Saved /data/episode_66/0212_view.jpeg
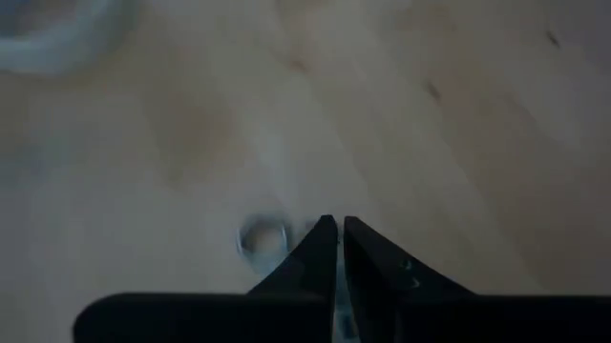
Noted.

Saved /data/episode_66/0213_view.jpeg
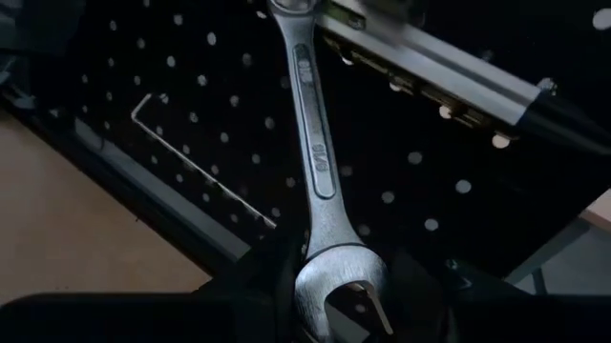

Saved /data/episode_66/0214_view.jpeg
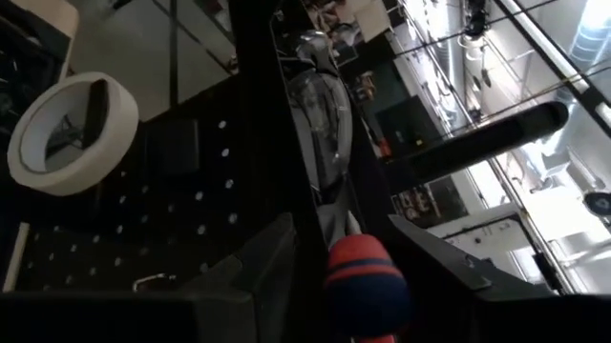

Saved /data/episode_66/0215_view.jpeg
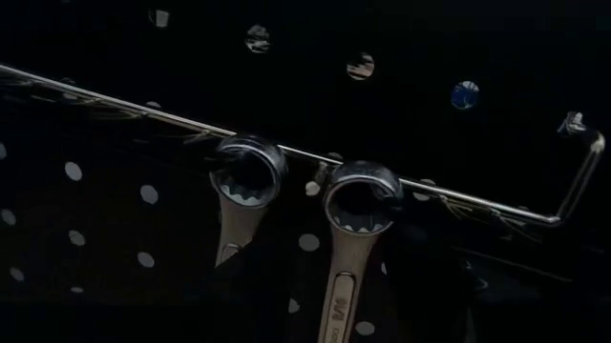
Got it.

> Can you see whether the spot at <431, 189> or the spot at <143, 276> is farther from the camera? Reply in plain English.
The spot at <143, 276> is more distant.
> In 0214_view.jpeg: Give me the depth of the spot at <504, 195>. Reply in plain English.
The depth is 4395 mm.
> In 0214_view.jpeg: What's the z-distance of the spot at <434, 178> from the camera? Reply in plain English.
I'd estimate 1285 mm.
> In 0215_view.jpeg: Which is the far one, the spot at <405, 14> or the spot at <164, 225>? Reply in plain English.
The spot at <164, 225> is the more distant one.
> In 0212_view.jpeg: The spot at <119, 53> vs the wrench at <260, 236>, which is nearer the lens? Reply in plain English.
I'd say the wrench at <260, 236>.
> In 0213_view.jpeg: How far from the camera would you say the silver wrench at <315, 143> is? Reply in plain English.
I'd say 103 mm.
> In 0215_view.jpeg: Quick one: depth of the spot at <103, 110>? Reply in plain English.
I'd estimate 107 mm.
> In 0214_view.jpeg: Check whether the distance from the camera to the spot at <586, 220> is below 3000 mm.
no
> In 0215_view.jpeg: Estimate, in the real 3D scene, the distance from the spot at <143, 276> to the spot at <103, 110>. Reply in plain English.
About 71 mm.
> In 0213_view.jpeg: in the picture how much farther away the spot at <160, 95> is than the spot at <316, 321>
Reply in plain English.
My estimate is 172 mm.
